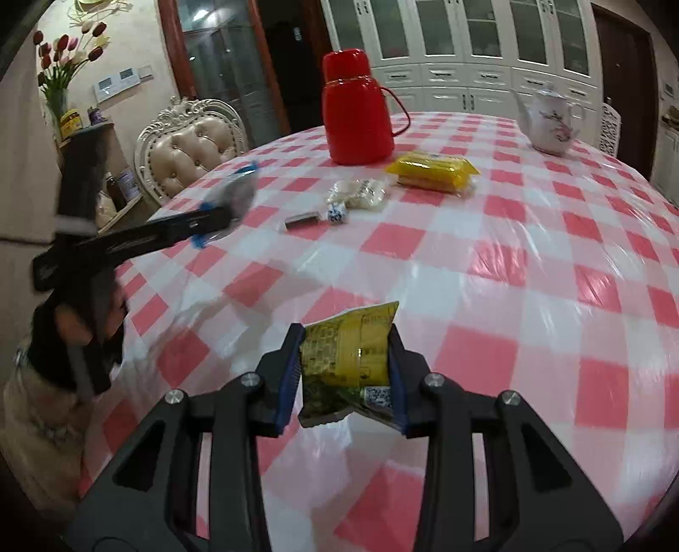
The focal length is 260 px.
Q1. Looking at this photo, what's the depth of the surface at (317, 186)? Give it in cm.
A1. 42.9 centimeters

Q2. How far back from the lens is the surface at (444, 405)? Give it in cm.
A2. 6.4 centimeters

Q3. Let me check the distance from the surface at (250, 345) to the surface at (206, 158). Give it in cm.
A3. 107.4 centimeters

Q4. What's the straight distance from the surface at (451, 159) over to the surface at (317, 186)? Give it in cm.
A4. 22.3 centimeters

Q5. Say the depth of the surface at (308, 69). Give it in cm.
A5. 201.4 centimeters

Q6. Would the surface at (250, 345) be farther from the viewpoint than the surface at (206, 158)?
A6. No

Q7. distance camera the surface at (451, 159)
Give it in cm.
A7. 32.8 centimeters

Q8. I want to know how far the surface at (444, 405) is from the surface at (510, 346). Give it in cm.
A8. 12.6 centimeters

